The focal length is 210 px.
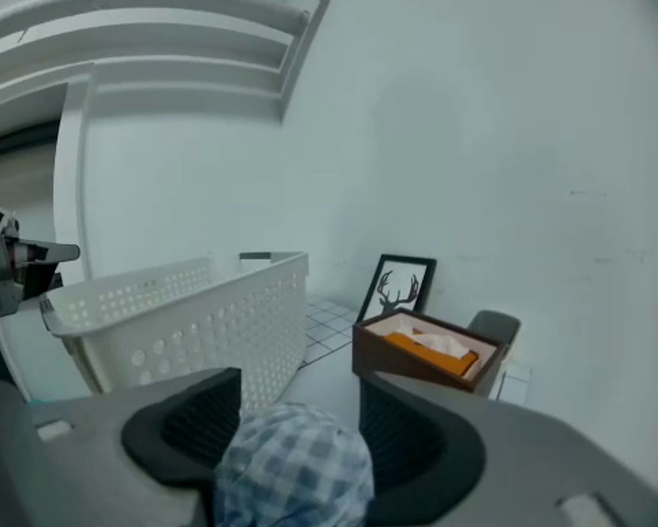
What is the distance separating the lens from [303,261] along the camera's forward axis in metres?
0.348

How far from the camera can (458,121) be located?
1.216 ft

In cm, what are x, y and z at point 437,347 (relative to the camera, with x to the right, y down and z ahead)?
(16.0, 12.0, 27.6)

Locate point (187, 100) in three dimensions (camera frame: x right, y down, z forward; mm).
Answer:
(-623, -768, 676)

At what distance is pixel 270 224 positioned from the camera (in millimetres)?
998

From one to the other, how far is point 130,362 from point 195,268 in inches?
14.03

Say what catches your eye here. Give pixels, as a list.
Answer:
- cloth [294,497]

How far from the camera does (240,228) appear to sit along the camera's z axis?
90.7 centimetres

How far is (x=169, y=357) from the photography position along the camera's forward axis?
110 millimetres

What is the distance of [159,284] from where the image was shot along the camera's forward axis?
0.997 feet

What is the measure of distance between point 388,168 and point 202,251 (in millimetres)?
799

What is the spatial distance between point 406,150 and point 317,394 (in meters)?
0.572

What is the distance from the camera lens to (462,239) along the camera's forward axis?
1.366 ft

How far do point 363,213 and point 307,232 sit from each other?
0.321 m

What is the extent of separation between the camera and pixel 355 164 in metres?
0.627

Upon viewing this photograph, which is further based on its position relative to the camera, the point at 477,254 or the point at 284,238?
the point at 284,238

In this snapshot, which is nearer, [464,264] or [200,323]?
[200,323]

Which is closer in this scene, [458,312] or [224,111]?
[458,312]
